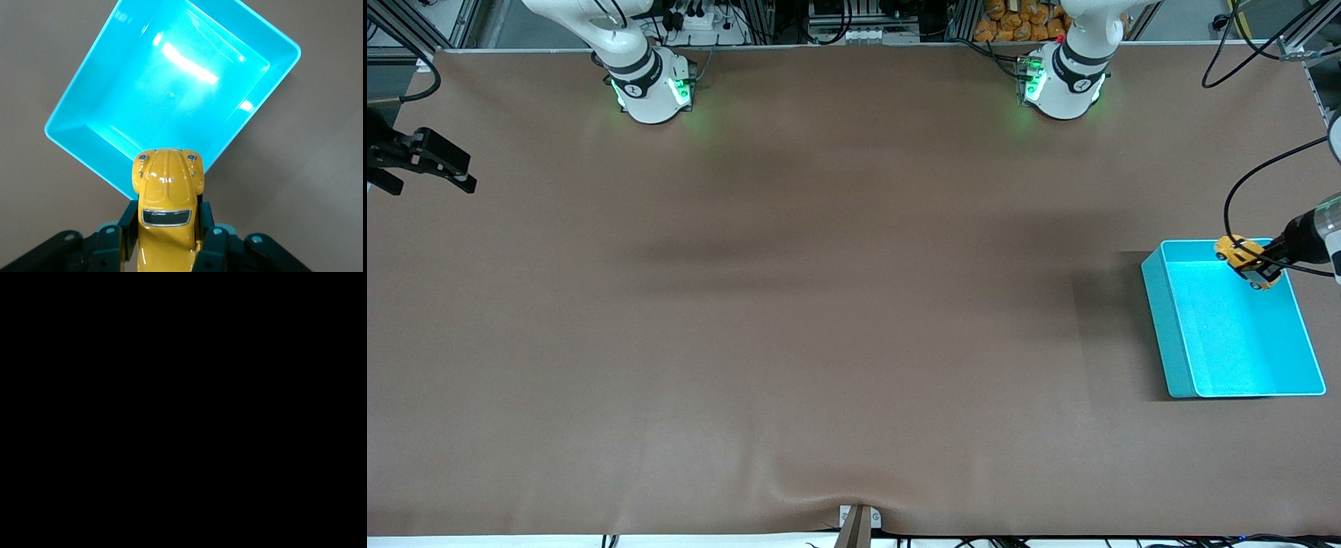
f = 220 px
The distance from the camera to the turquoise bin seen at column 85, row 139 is thirty-nine centimetres.
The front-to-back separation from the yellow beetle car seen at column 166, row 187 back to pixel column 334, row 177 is twenty-seven centimetres.
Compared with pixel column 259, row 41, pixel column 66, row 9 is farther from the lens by six centimetres.
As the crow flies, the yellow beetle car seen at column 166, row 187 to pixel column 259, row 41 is thirty centimetres.
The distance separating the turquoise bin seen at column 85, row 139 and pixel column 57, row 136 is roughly five centimetres.
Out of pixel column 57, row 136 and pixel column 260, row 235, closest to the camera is pixel column 260, row 235.
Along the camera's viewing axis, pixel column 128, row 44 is thirty-eight centimetres out.
